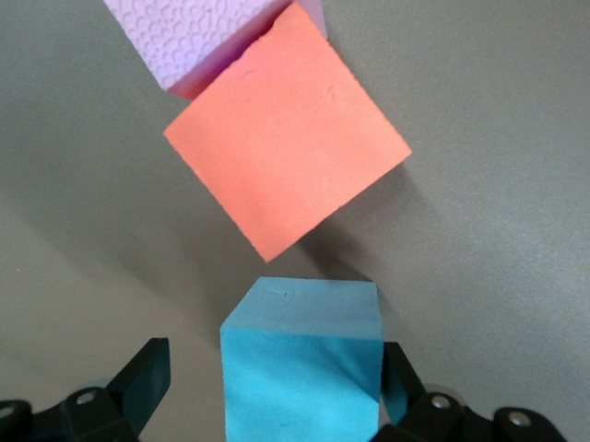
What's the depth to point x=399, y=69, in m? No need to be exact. Depth: 0.16 meters.
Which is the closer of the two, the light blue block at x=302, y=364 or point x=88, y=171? That would be the light blue block at x=302, y=364.
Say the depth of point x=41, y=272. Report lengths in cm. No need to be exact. 22 centimeters, roughly.
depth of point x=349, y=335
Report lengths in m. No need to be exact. I'd estimate 0.13 meters.
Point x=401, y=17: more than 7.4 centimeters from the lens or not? Yes
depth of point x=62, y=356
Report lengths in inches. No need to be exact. Somewhere near 9 inches.
